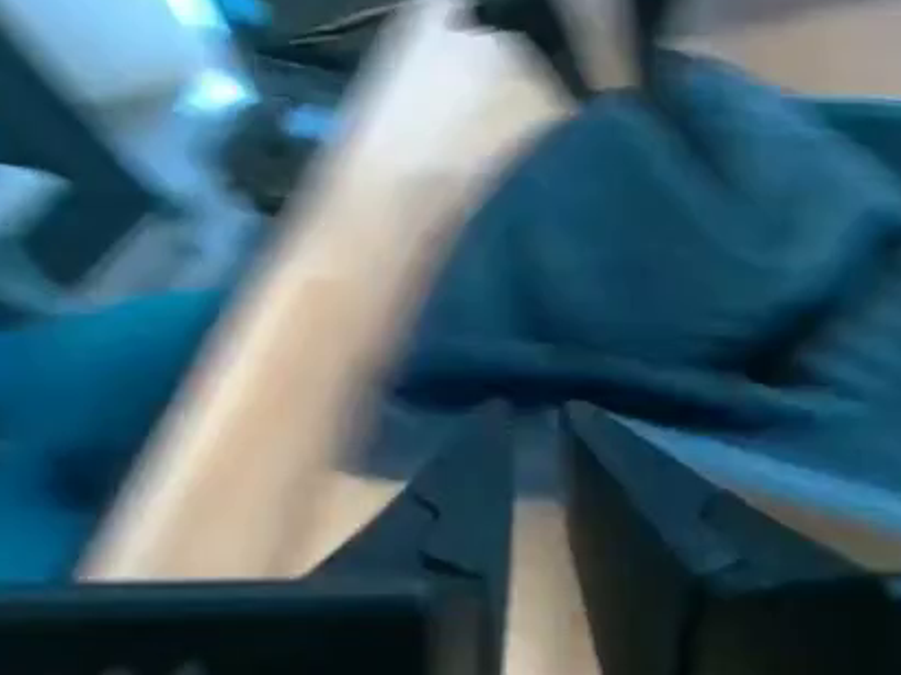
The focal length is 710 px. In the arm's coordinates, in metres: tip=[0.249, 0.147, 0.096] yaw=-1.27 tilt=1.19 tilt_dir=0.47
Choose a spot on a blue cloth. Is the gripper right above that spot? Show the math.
Blue cloth: at (753, 285)
Spot straight below the gripper: (685, 665)
Gap right in the image ≈ 0.043 m
Gap up in the image ≈ 0.075 m
Image right, in the arm's axes = (cos(yaw), sin(yaw)) = (cos(-1.27), sin(-1.27)) = (0.296, -0.955)
Image up, in the arm's axes = (-sin(yaw), cos(yaw)) = (0.955, 0.296)
Move = gap right × image right + gap up × image up = 0.043 × (0.296, -0.955) + 0.075 × (0.955, 0.296) = (0.084, -0.019) m
Goal = tip + move = (0.249, 0.147) + (0.084, -0.019) = (0.333, 0.128) m
Distance to move = √(0.084² + (-0.019)²) = 0.086 m
Lined up (within 0.02 m)? 0.086 ≥ 0.02, so no
